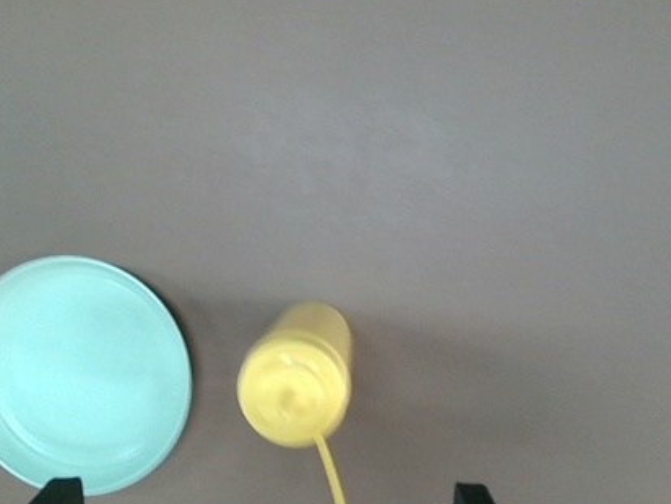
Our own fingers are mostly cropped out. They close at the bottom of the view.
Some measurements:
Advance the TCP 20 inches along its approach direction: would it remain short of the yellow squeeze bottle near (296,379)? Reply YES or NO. NO.
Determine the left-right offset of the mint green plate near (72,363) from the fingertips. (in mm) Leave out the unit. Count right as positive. -191
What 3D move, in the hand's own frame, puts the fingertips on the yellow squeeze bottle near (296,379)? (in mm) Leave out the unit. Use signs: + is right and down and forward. 2, 23, 185
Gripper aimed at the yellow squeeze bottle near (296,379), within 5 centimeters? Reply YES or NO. YES.
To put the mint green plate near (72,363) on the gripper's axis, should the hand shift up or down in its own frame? down
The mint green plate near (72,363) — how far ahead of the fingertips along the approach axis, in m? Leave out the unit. 0.363
